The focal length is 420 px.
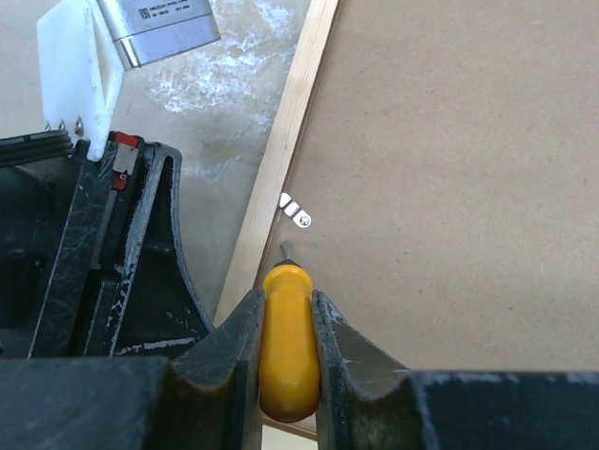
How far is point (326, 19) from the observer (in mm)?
236

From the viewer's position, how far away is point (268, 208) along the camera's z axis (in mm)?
235

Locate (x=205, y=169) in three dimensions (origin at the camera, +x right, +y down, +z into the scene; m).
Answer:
(-0.054, -0.032, 0.240)

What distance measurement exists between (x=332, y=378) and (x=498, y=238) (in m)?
0.182

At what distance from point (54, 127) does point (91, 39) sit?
1.81 inches

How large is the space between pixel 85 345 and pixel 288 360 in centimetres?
7.6

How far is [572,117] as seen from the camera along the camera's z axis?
0.222 meters

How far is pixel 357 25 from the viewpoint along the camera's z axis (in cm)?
23.5

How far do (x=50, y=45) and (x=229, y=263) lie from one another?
0.132m

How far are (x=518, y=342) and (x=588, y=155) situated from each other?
106 mm

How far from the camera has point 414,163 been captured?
22.6cm

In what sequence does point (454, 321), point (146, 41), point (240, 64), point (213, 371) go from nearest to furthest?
point (213, 371) → point (146, 41) → point (454, 321) → point (240, 64)

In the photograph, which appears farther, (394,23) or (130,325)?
(394,23)

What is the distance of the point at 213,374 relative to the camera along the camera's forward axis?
75 millimetres

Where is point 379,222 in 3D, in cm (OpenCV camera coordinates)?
(4.4, -0.2, 22.9)

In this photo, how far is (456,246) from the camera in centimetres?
22.3

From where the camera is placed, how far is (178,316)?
170 millimetres

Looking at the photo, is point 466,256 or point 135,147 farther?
point 466,256

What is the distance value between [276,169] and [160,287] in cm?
10.1

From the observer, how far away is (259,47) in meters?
0.244

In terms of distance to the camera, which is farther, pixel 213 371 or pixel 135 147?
pixel 135 147

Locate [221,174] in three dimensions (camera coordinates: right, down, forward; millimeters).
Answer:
(-45, -29, 239)

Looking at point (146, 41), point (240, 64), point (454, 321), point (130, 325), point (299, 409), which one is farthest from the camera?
point (240, 64)
